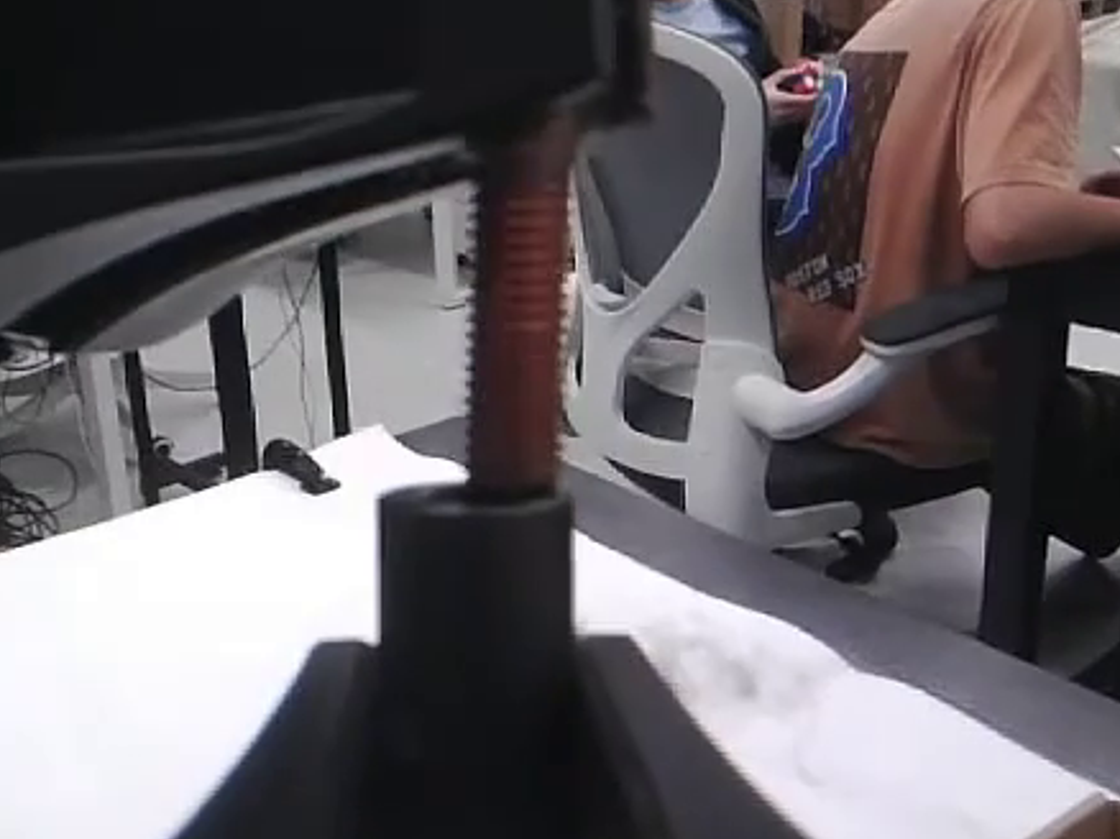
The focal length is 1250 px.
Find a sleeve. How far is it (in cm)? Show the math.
Pixel: (471, 707)
Edges: (379, 523), (571, 513)
Span in the image = √((571 - 379)² + (523 - 513)²) = 192 px
Physical span ≈ 1.7 cm
Depth = focal length · physical span / span in the image = 1250 · 1.7 / 192 = 11.1 cm
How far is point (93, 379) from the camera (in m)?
1.915
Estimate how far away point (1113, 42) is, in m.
4.506
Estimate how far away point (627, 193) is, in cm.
164.4
